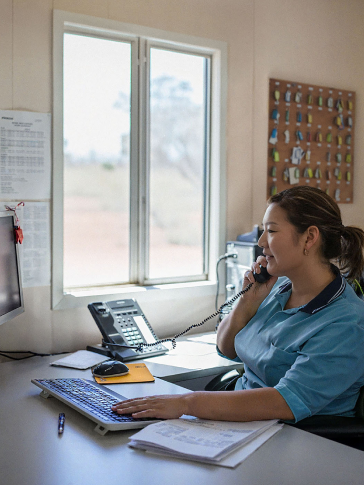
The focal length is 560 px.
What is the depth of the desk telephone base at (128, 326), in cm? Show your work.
Endpoints: (90, 348), (168, 348)
True size ≈ 31.4 cm
Apparent size = 168 − 90 = 78 px
Distance = focal length × true size / apparent size = 560 × 31.4 / 78 = 225.4 cm
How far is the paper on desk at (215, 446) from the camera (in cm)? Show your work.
Endpoints: (130, 437), (267, 440)
True size ≈ 32.0 cm
Apparent size = √((267 − 130)² + (440 − 437)²) = 137 px
Distance = focal length × true size / apparent size = 560 × 32.0 / 137 = 130.8 cm
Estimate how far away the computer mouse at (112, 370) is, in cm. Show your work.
Endpoints: (92, 372), (128, 368)
True size ≈ 12.1 cm
Apparent size = √((128 − 92)² + (372 − 368)²) = 36 px
Distance = focal length × true size / apparent size = 560 × 12.1 / 36 = 188.2 cm
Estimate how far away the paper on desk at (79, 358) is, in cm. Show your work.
Endpoints: (55, 360), (106, 360)
True size ≈ 18.9 cm
Apparent size = 106 − 55 = 51 px
Distance = focal length × true size / apparent size = 560 × 18.9 / 51 = 207.5 cm
